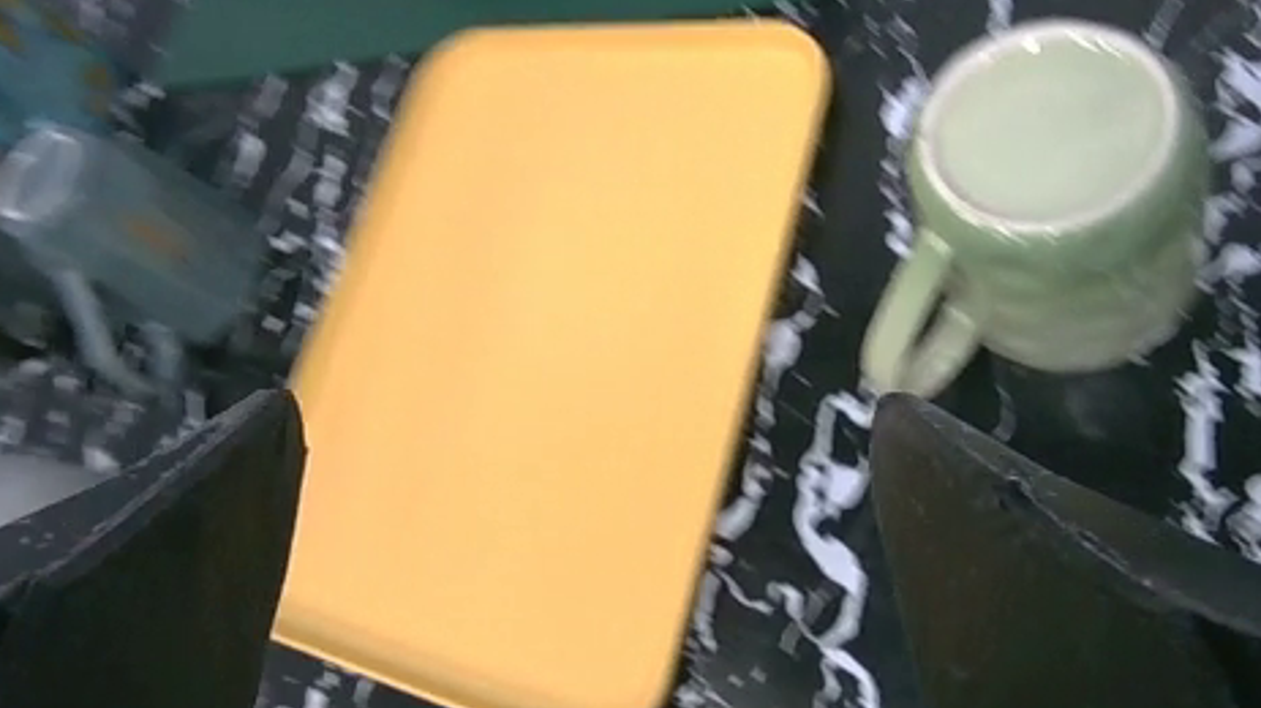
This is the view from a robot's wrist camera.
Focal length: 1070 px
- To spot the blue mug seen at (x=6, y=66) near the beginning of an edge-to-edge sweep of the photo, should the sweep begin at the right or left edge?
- Left
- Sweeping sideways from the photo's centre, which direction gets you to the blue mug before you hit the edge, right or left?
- Left
